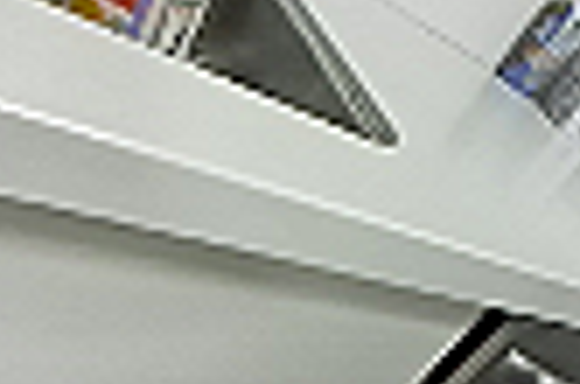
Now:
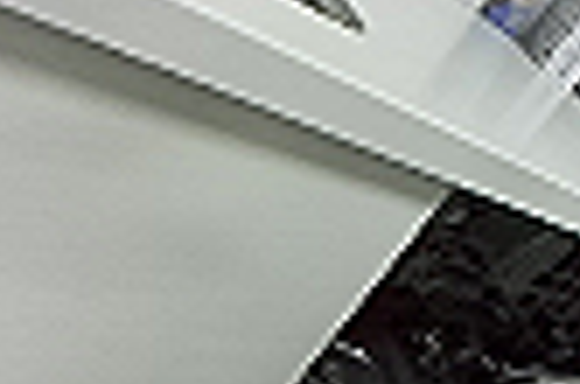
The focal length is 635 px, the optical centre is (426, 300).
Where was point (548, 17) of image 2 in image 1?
[564, 75]
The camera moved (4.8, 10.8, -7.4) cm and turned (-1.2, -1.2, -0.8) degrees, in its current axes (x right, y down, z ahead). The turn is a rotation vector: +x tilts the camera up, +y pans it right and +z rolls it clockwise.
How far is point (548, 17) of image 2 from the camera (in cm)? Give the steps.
Same point in image 1: (564, 75)
Lens distortion: small
With the camera's turn undone = (564, 75) rotated by (1.2, 1.2, 0.8) degrees = (582, 61)
Shift in y = 61 - 17 = 44 px
Pixels from centre = 61 - 300 = -239 px
Depth = (focal length * move down - pixels from centre * move ahead) / shift = (635 * 10.8 - (-239) * (-7.4)) / 44 = (6858 - 1768.6) / 44 = 5089.4 / 44 = 115.7 cm
